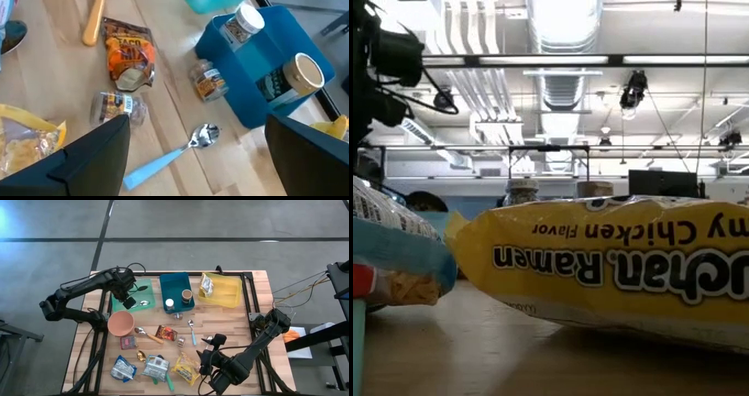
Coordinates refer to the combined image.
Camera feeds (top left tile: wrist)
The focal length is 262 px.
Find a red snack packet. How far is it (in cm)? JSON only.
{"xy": [127, 57], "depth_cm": 34.2}
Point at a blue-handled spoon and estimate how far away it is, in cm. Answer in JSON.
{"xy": [167, 157], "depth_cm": 31.7}
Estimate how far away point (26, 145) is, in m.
0.22
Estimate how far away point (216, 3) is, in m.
0.50
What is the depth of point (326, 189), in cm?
7.0
